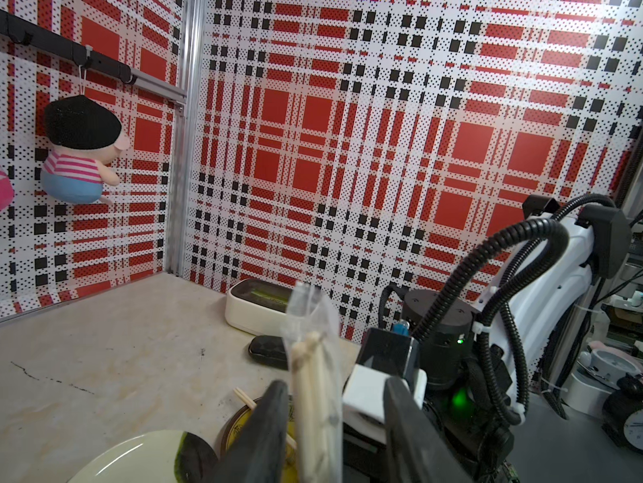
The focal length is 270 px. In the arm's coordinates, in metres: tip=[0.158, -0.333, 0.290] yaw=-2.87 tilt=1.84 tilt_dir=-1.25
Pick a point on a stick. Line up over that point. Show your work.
Stick: pixel (240, 393)
Spot straight below the gripper: below the picture
Offset right in the picture ≈ -0.096 m
Offset up in the picture ≈ 0.273 m
Picture right, in the arm's axes = (cos(yaw), sin(yaw)) = (cos(-2.87), sin(-2.87)) = (-0.963, -0.268)
Picture up, in the arm's axes = (-sin(yaw), cos(yaw)) = (0.268, -0.963)
Move = offset right × picture right + offset up × picture up = -0.096 × (-0.963, -0.268) + 0.273 × (0.268, -0.963) = (0.166, -0.237) m
Target = tip + move = (0.158, -0.333) + (0.166, -0.237) = (0.324, -0.570) m
Length of the move = √(0.166² + (-0.237)²) = 0.289 m
Lined up already (within 0.02 m)? 0.289 ≥ 0.02, so no
